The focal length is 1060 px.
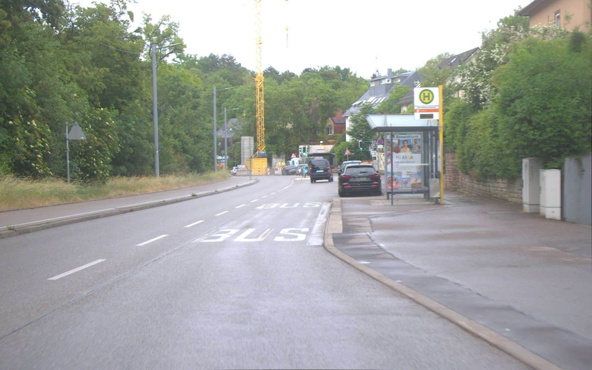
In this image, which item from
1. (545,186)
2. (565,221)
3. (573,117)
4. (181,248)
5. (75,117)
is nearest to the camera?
(181,248)

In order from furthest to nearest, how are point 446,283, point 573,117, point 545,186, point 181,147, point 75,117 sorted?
1. point 181,147
2. point 75,117
3. point 545,186
4. point 573,117
5. point 446,283

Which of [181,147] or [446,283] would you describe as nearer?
[446,283]

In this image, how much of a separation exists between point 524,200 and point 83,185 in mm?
19360

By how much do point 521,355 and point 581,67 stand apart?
1651 cm

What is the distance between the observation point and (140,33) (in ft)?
258

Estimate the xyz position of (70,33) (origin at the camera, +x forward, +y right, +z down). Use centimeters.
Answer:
(6413, -1357, -890)

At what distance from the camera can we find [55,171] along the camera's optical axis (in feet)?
137

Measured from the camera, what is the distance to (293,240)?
19.9 meters

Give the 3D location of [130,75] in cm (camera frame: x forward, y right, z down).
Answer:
(6505, -1009, -648)

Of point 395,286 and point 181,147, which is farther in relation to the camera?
point 181,147

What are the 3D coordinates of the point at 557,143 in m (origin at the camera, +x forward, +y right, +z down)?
(23.26, 5.81, -0.83)

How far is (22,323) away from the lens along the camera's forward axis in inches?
393

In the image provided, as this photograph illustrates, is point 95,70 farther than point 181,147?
No

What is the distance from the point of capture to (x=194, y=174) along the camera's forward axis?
74.0 metres

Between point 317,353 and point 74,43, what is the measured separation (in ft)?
190

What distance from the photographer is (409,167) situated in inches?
1423

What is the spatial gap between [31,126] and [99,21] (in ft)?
101

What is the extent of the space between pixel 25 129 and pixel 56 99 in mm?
3831

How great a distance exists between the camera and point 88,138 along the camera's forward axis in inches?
1953

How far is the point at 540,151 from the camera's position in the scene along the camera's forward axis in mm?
26303

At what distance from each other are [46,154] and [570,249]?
93.3ft

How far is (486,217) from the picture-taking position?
75.3 ft
